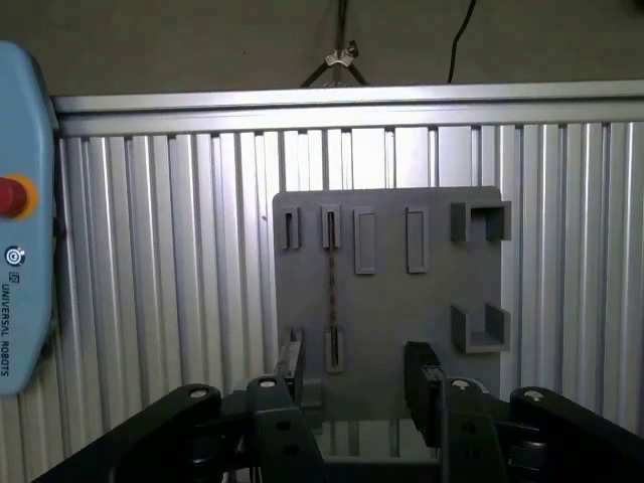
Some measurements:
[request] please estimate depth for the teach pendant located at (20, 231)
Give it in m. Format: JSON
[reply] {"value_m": 0.325}
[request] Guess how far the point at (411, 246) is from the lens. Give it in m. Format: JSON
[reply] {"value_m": 0.354}
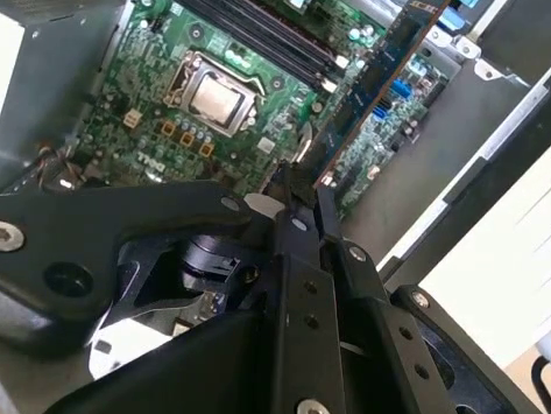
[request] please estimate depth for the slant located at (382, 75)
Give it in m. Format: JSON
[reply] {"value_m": 0.151}
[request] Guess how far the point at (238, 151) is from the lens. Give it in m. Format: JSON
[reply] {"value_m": 0.414}
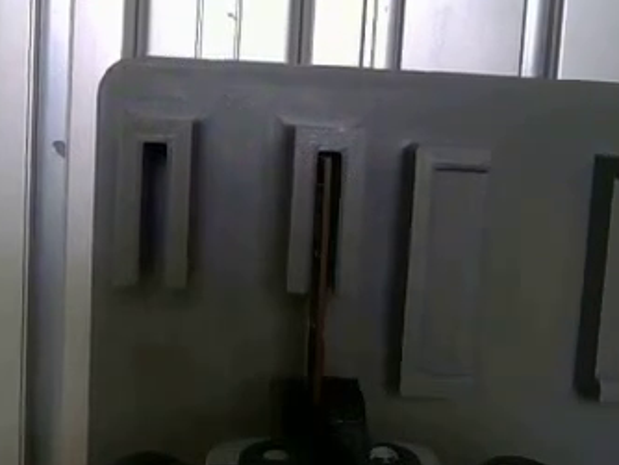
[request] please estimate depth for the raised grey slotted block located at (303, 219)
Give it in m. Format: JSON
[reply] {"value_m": 0.160}
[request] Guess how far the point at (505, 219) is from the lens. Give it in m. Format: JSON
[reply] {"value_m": 0.177}
